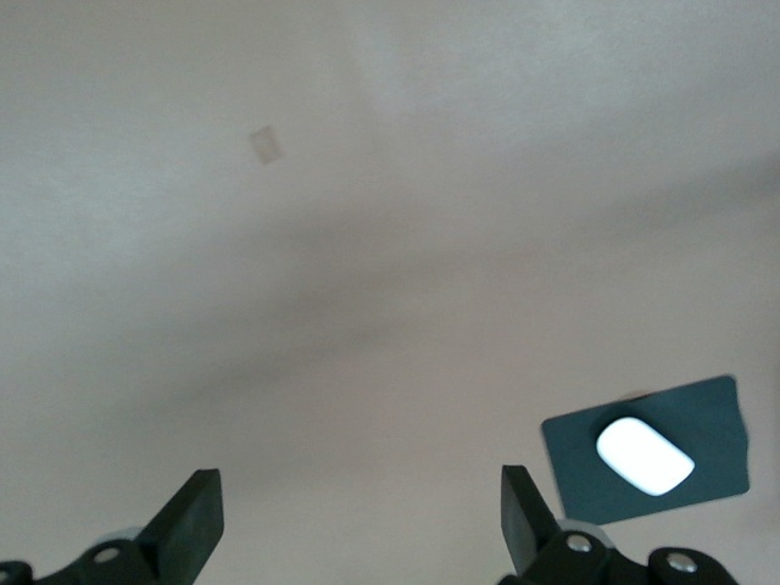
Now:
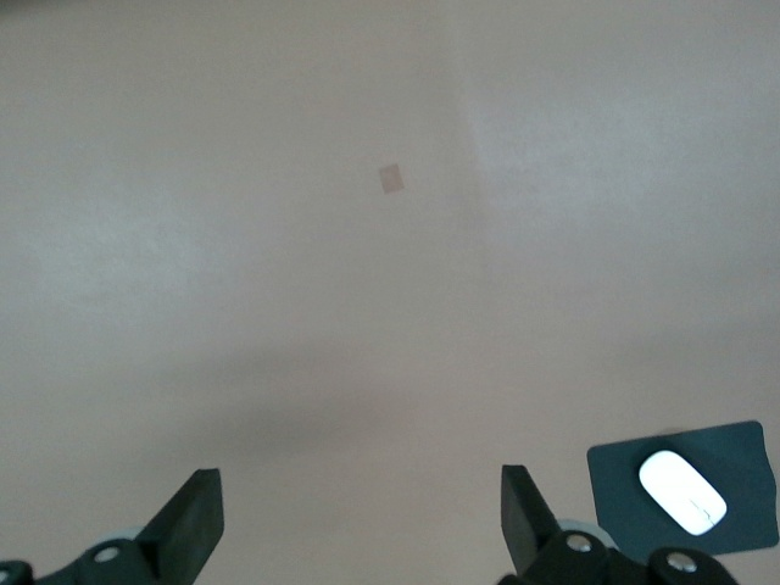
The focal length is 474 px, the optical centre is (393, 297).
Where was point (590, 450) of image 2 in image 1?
[544, 422]
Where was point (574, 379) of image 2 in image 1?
[520, 354]
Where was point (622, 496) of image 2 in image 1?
[581, 467]
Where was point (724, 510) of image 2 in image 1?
[690, 468]
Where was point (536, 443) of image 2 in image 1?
[483, 422]
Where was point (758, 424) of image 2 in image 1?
[731, 378]
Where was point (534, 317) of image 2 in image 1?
[466, 291]
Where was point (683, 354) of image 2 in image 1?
[645, 313]
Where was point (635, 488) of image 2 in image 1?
[595, 457]
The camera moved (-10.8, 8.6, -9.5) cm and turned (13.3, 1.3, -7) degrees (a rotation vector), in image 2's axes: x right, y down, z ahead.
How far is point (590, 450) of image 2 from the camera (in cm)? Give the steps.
Same point in image 1: (544, 422)
Lens distortion: small
With the camera's turn undone = (544, 422) rotated by (-13.3, -1.3, 7) degrees = (522, 568)
Disparity in y = 568 - 450 = 118 px
Pixels from centre = 568 - 297 = 271 px
Depth = (focal length × move down - pixels from centre × move ahead) / disparity = (474 × 8.6 - 271 × (-9.5)) / 118 = (4076.4 - (-2574.5)) / 118 = 6650.9 / 118 = 56.4 cm
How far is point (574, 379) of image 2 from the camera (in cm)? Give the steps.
Same point in image 1: (520, 354)
Lens distortion: small
With the camera's turn undone = (520, 354) rotated by (-13.3, -1.3, 7) degrees = (501, 486)
Disparity in y = 486 - 379 = 107 px
Pixels from centre = 486 - 297 = 189 px
Depth = (focal length × move down - pixels from centre × move ahead) / disparity = (474 × 8.6 - 189 × (-9.5)) / 107 = (4076.4 - (-1795.5)) / 107 = 5871.9 / 107 = 54.9 cm
